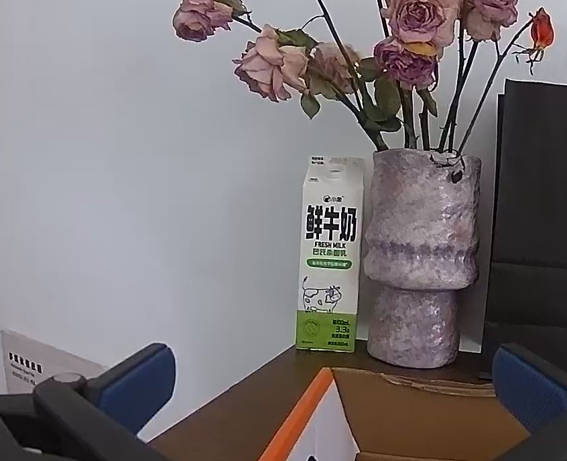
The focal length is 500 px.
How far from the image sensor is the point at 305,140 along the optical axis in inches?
27.30

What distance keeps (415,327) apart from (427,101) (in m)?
0.244

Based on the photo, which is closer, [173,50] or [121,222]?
[173,50]

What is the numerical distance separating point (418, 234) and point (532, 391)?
16.26 inches

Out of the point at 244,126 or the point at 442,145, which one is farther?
the point at 244,126

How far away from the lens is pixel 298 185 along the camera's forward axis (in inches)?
27.68

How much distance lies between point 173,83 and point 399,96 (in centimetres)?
40.9

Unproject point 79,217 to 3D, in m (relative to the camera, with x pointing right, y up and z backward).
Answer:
(-0.385, 0.023, -0.888)

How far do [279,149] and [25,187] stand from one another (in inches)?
23.40

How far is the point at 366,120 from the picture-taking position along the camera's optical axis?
530 millimetres

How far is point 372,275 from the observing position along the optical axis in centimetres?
54.8

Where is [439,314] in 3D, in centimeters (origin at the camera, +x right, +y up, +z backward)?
(17.1, -9.4, -53.0)

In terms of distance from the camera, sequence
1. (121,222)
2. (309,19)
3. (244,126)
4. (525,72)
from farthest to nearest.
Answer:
(121,222) > (244,126) > (309,19) > (525,72)

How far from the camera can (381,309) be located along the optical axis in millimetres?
559

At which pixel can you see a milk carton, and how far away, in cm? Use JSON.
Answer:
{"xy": [332, 255], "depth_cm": 58.1}

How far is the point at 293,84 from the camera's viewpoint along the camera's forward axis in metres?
0.481

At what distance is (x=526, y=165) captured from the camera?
48.0 cm

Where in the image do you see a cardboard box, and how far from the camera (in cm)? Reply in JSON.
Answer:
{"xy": [406, 411], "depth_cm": 31.7}

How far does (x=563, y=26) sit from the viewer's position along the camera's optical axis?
52.8 cm
